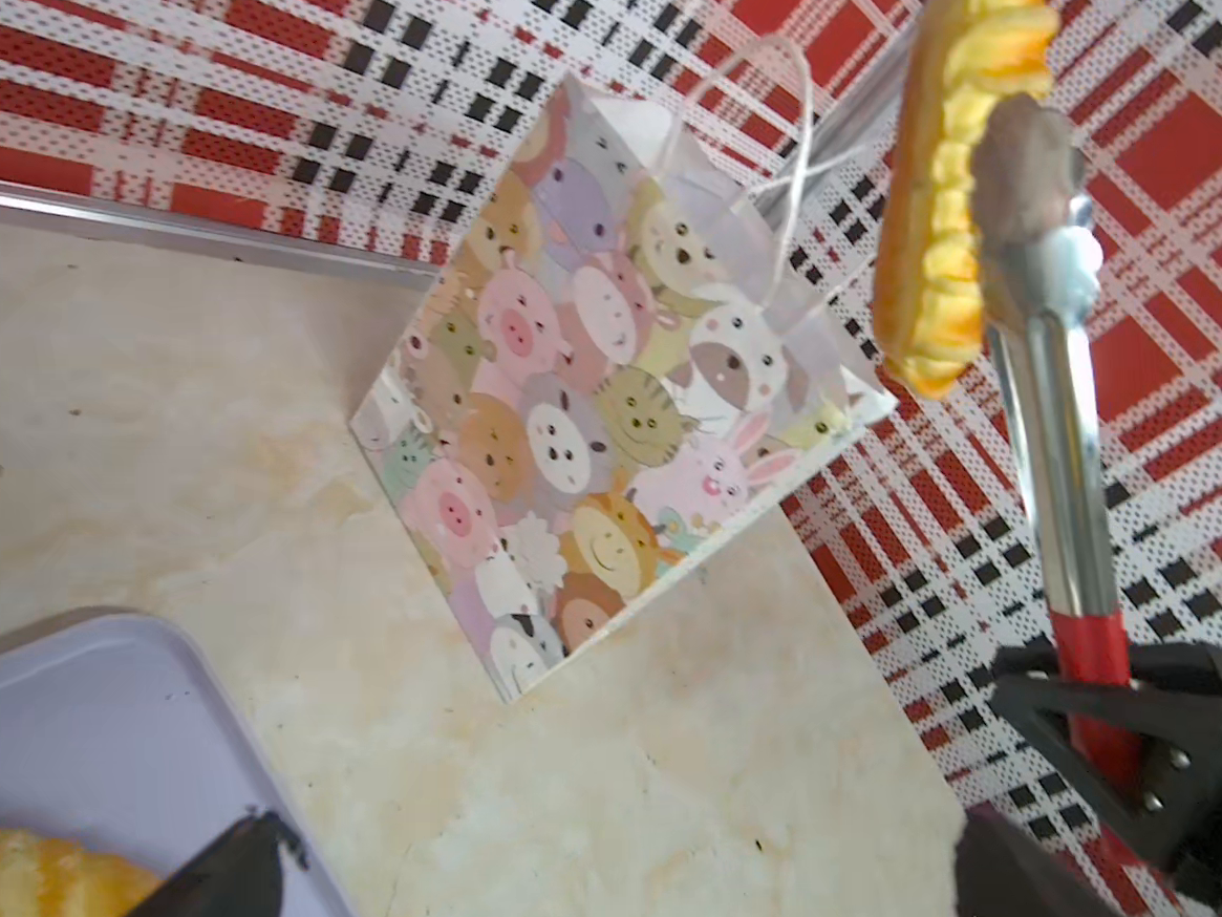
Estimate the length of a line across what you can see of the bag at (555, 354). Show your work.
Real span ~ 20.5 cm
Edges: (464, 238), (710, 552)
Span in the image = sqrt((710 - 464)**2 + (552 - 238)**2) = 399 px
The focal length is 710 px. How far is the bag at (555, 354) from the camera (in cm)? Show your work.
Depth = focal length * real span / span in the image = 710 * 20.5 / 399 = 36.5 cm
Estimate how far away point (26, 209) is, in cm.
43.0
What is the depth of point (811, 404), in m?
0.305
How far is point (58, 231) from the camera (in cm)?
43.7
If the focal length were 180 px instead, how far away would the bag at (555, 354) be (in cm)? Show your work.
Depth = focal length * real span / span in the image = 180 * 20.5 / 399 = 9.2 cm
